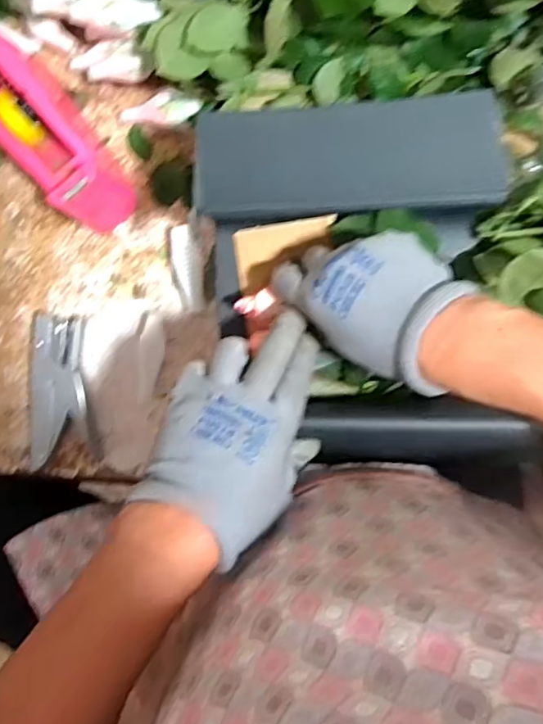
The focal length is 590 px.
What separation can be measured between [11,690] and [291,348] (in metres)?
0.253

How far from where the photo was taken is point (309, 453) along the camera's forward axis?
44.5 centimetres

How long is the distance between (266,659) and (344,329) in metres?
0.188

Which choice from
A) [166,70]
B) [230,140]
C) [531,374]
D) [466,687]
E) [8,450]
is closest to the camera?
[466,687]

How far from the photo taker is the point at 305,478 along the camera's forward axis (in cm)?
47.0

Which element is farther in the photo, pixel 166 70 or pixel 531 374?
pixel 166 70

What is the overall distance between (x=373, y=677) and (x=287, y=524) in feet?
0.472

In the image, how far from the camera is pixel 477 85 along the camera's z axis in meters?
0.520

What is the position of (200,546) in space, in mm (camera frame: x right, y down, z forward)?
(-44, 100, 355)

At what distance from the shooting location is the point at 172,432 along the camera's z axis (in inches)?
15.18

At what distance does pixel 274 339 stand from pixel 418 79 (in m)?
0.291

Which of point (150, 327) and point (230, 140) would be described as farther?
point (150, 327)

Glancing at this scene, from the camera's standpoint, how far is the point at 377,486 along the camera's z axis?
433 mm

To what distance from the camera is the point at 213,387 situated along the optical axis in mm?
402

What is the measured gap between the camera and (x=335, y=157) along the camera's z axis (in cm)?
42.8

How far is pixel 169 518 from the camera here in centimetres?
35.3

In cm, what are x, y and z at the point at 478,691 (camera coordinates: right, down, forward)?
(7.0, 11.2, 24.5)

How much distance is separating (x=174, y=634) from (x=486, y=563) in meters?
0.206

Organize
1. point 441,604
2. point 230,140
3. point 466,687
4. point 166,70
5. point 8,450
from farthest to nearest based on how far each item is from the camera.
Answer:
point 8,450 → point 166,70 → point 230,140 → point 441,604 → point 466,687

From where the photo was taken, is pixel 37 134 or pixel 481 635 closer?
pixel 481 635

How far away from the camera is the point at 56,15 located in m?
0.507

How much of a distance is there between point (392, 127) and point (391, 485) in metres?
0.250

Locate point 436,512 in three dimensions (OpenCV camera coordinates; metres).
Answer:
(0.097, 0.087, 0.405)
